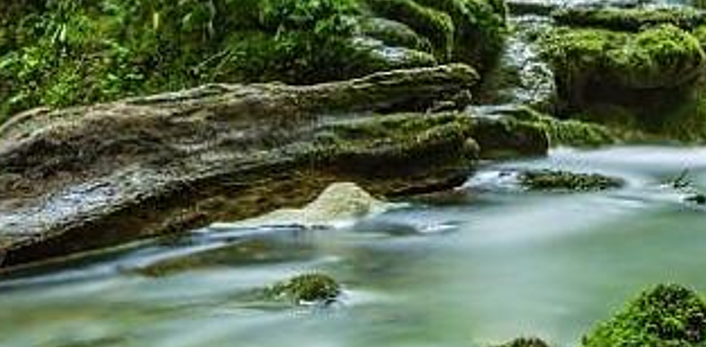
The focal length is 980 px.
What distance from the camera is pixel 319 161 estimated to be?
728 centimetres

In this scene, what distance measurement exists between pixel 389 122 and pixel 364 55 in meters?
1.11

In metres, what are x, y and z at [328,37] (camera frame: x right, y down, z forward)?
(-0.19, -1.20, 8.78)

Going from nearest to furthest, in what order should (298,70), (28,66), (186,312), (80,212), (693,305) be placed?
(693,305)
(186,312)
(80,212)
(298,70)
(28,66)

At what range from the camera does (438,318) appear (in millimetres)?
4752

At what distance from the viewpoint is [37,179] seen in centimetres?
600

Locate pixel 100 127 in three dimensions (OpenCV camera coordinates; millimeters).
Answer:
(-1471, -286, 6319)

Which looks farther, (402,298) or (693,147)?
(693,147)

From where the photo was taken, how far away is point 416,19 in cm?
970

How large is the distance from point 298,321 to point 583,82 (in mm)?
7057

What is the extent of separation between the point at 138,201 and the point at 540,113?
5257mm

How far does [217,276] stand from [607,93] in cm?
673

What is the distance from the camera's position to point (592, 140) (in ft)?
33.9

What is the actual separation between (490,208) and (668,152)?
11.6 feet

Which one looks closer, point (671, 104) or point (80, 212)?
point (80, 212)

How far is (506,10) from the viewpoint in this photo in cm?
1186

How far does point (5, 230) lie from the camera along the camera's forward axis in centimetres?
575

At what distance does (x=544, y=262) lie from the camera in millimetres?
6015

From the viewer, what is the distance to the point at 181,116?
674 centimetres

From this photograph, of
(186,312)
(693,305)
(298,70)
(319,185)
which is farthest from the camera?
(298,70)

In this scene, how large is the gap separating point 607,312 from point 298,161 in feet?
9.63

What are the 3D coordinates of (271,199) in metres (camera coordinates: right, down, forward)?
(-0.53, 0.17, 7.01)

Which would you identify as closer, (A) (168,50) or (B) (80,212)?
(B) (80,212)
